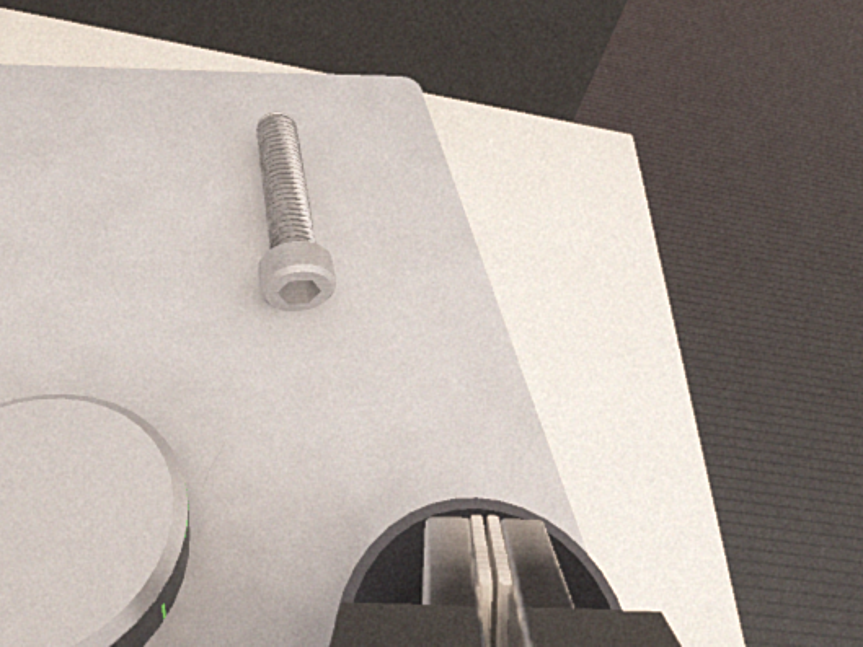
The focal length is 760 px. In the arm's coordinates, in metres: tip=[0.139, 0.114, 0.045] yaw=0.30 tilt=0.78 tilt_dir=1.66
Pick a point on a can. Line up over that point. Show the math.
Can: pixel (28, 532)
Going straight down, the gripper lands: below the picture
Offset right in the picture: about -0.106 m
Offset up in the picture: about 0.034 m
Picture right, in the arm's axes = (cos(yaw), sin(yaw)) = (cos(0.30), sin(0.30)) = (0.955, 0.296)
Picture up, in the arm's axes = (-sin(yaw), cos(yaw)) = (-0.296, 0.955)
Move = offset right * picture right + offset up * picture up = -0.106 * (0.955, 0.296) + 0.034 * (-0.296, 0.955) = (-0.111, 0.001) m
New position = tip + move = (0.139, 0.114) + (-0.111, 0.001) = (0.028, 0.115) m
Length of the move = sqrt((-0.111)^2 + 0.001^2) = 0.111 m
Lined up to begin with (within 0.02 m)? 0.111 >= 0.02, so no
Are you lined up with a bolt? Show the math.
Bolt: pixel (294, 251)
Going straight down, the gripper lands: below the picture
Offset right in the picture: about -0.048 m
Offset up in the picture: about 0.155 m
Picture right, in the arm's axes = (cos(yaw), sin(yaw)) = (cos(0.30), sin(0.30)) = (0.955, 0.296)
Picture up, in the arm's axes = (-sin(yaw), cos(yaw)) = (-0.296, 0.955)
Move = offset right * picture right + offset up * picture up = -0.048 * (0.955, 0.296) + 0.155 * (-0.296, 0.955) = (-0.092, 0.134) m
New position = tip + move = (0.139, 0.114) + (-0.092, 0.134) = (0.047, 0.248) m
Length of the move = sqrt((-0.092)^2 + 0.134^2) = 0.163 m
Lined up (within 0.02 m)? 0.163 >= 0.02, so no
